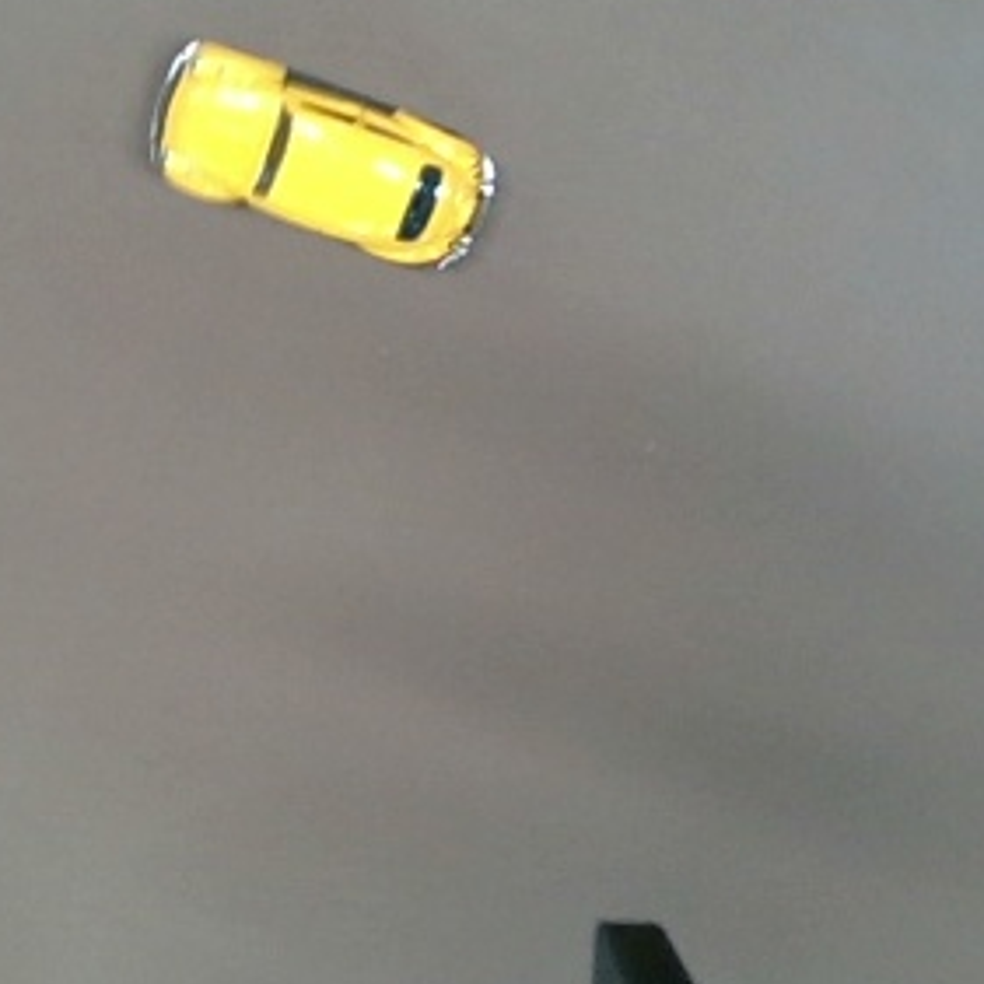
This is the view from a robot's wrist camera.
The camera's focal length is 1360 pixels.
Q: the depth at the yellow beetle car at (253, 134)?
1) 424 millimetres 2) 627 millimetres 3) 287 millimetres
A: 1
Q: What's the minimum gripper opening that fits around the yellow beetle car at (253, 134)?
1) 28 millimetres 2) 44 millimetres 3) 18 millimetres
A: 2
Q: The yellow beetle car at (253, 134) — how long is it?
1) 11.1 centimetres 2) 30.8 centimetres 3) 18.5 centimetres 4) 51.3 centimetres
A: 1
